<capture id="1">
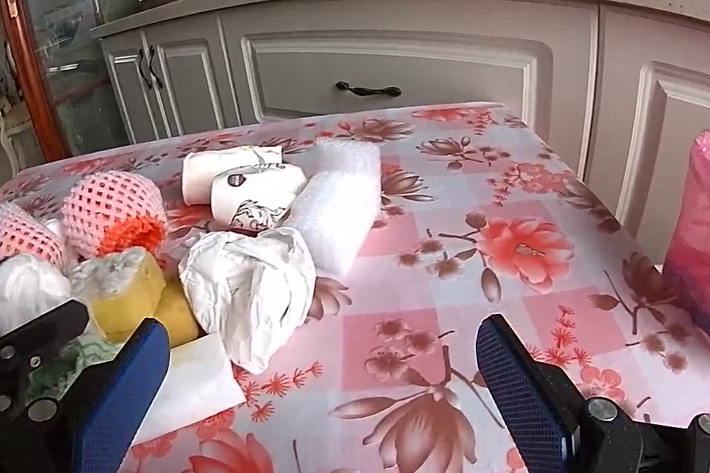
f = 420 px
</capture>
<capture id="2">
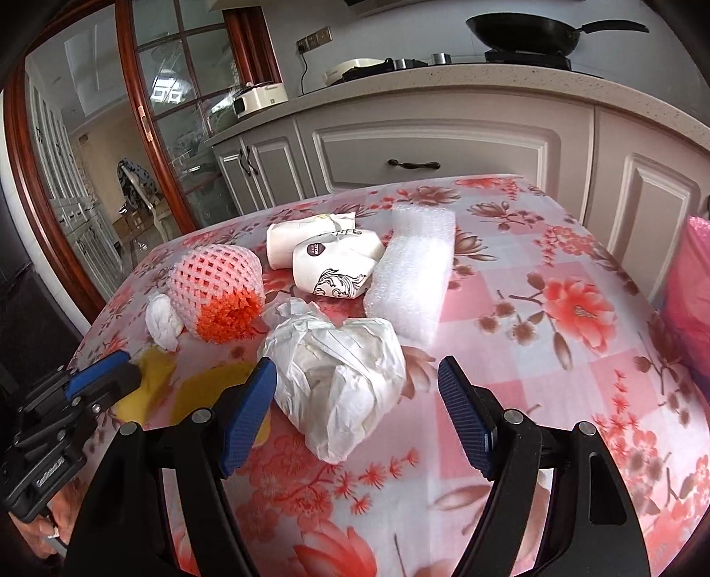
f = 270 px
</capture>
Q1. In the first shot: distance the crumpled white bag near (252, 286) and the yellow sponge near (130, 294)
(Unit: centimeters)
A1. 6.8 cm

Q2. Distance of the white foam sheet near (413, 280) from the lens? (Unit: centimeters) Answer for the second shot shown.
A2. 18.7 cm

